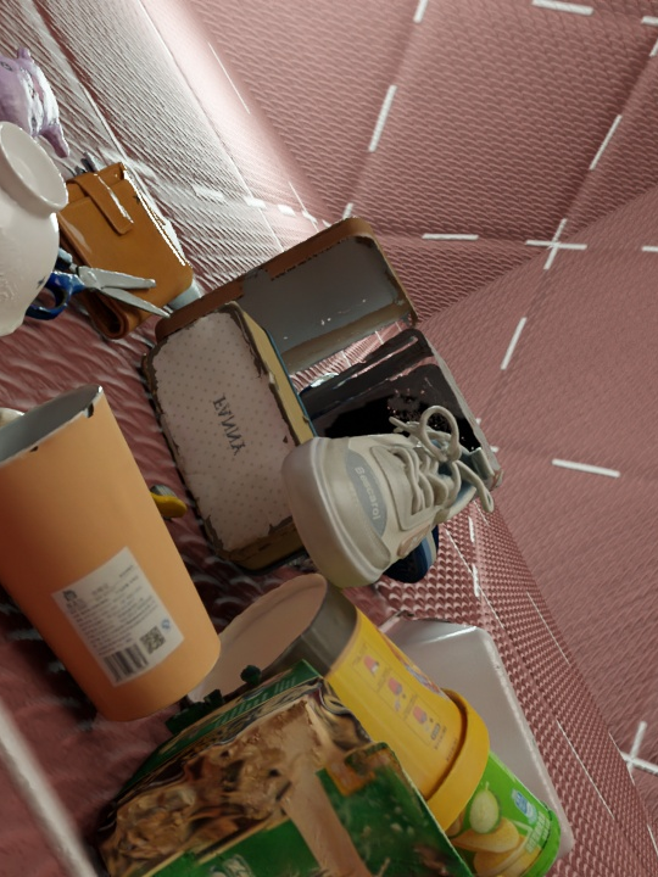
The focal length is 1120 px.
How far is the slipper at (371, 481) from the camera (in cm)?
103.6
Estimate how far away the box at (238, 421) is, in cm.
74.5
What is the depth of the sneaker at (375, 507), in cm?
68.3
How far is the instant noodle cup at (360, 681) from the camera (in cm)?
56.1
